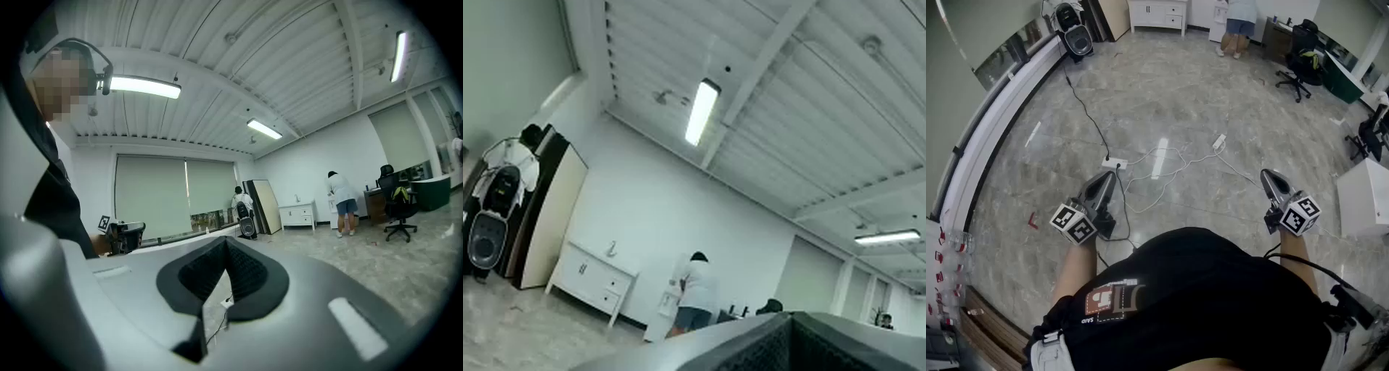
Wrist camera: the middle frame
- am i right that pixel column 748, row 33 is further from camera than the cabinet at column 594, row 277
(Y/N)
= N
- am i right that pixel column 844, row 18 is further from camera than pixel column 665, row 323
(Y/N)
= N
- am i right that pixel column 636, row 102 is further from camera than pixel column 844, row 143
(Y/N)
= Y
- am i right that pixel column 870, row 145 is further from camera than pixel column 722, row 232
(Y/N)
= N
